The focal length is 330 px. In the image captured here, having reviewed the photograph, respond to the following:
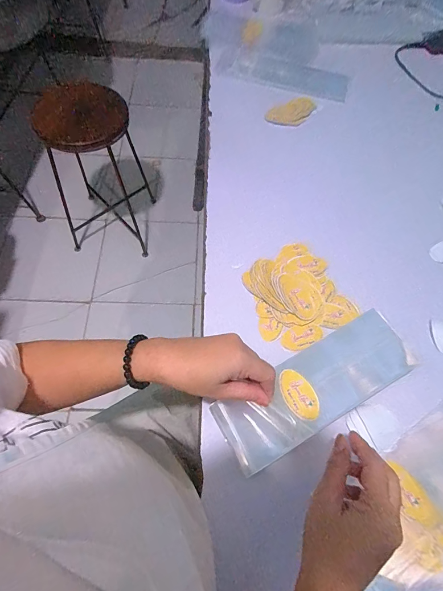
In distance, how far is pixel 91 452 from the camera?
0.842 feet

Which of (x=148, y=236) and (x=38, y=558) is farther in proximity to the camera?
(x=148, y=236)

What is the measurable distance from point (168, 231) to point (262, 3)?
2.777 feet

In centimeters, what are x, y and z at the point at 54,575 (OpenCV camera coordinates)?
(-9.6, 16.1, 18.8)

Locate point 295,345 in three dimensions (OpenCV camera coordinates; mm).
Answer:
(105, 72, 464)

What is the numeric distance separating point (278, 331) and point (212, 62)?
2.104 feet

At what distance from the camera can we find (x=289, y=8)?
0.88 meters

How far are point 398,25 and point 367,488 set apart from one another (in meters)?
1.08

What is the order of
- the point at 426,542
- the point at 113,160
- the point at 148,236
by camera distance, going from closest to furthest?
the point at 426,542
the point at 148,236
the point at 113,160

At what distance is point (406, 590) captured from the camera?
344mm

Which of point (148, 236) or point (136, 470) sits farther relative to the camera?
point (148, 236)

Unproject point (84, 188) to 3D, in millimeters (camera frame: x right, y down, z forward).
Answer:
(-620, -486, 1479)

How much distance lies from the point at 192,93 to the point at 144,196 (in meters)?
0.57

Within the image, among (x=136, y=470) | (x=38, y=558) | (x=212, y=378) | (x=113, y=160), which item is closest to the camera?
(x=38, y=558)

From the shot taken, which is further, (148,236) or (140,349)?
(148,236)

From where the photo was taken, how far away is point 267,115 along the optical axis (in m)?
0.67

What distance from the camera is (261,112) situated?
0.68m

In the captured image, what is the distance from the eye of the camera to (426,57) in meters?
0.81

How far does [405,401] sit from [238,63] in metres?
0.76

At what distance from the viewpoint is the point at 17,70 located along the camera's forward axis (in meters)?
1.10

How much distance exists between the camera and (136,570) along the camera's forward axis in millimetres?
216

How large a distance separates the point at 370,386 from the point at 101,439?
0.34 m

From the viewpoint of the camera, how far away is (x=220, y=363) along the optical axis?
0.32m
